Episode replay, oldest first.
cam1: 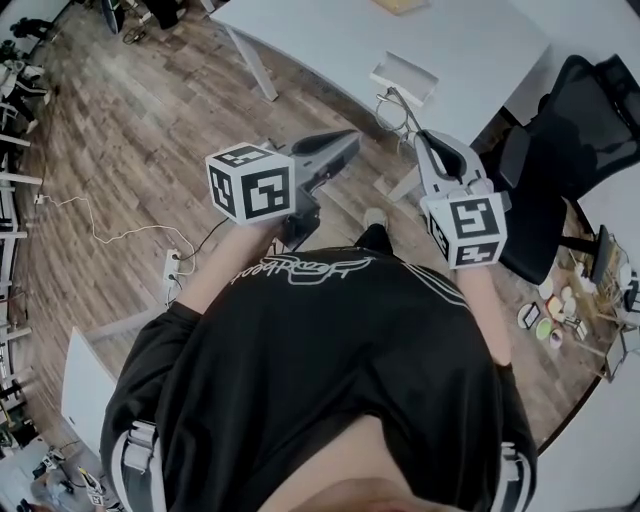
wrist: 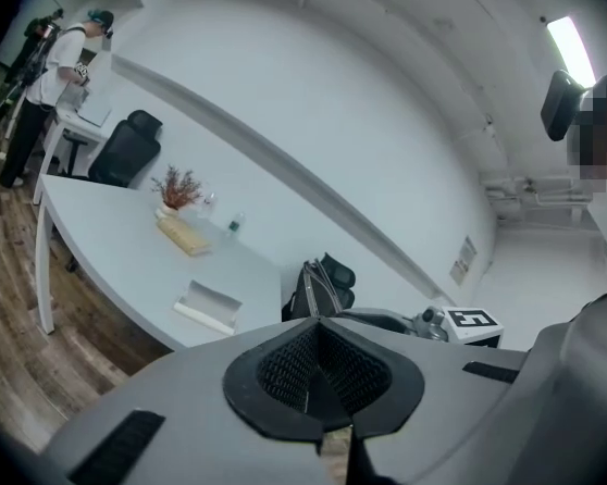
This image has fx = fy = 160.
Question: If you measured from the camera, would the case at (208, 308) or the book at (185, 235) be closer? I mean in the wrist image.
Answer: The case.

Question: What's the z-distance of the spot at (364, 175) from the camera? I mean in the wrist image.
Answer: 115.4 cm.

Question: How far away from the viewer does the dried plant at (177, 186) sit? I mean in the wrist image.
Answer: 63.4 cm.

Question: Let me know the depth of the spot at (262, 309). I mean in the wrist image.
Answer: 61.7 cm.

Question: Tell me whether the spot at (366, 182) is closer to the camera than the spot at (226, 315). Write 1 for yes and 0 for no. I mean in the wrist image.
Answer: 0

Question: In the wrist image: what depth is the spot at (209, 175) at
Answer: 111.6 cm.

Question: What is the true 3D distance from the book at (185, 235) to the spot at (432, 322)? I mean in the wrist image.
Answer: 81.6 cm.

